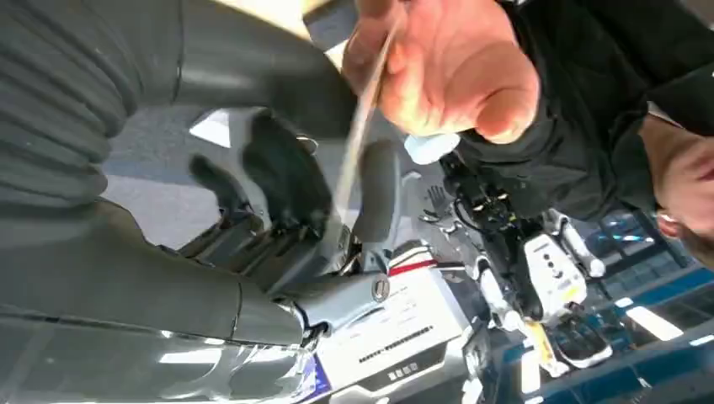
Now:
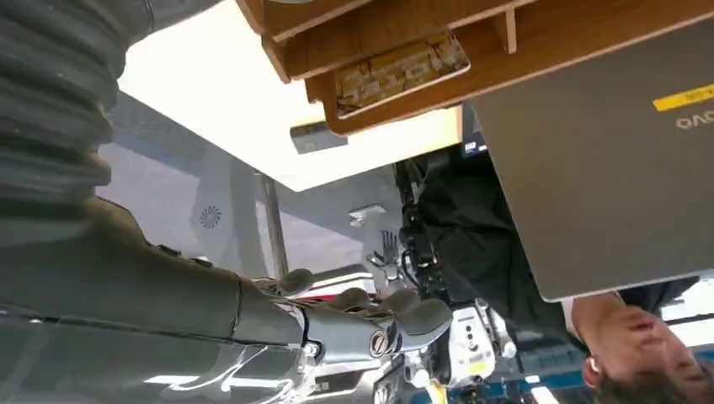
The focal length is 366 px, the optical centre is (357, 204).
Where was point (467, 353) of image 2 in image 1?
[553, 281]
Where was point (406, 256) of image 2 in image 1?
[458, 204]
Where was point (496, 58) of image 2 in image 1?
out of view
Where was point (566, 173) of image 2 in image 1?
out of view
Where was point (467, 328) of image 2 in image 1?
[545, 257]
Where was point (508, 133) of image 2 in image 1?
out of view
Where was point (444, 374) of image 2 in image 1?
[535, 311]
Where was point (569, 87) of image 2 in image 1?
out of view
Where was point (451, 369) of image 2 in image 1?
[541, 302]
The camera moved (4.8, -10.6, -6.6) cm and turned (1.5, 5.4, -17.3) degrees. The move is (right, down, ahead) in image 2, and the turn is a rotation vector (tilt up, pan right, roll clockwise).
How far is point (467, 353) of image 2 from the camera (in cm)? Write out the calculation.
Same point in image 1: (553, 281)
Lens distortion: small
Corrected for the turn = (553, 281) rotated by (-1.5, -5.4, 17.3) degrees = (481, 336)
Disparity in y = 336 − 353 = -17 px
Pixels from centre = 336 − 204 = 132 px
Depth = (focal length × move down − pixels from centre × move ahead) ÷ disparity = (366 × (-10.6) − 132 × (-6.6)) ÷ (-17) = (-3879.6 − (-871.2)) ÷ (-17) = -3008.4 ÷ (-17) = 177.0 cm
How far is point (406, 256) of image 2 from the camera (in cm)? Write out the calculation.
Same point in image 1: (458, 204)
Lens distortion: small
Corrected for the turn = (458, 204) rotated by (-1.5, -5.4, 17.3) degrees = (416, 238)
Disparity in y = 238 − 256 = -18 px
Pixels from centre = 238 − 204 = 34 px
Depth = (focal length × move down − pixels from centre × move ahead) ÷ disparity = (366 × (-10.6) − 34 × (-6.6)) ÷ (-18) = (-3879.6 − (-224.4)) ÷ (-18) = -3655.2 ÷ (-18) = 203.1 cm
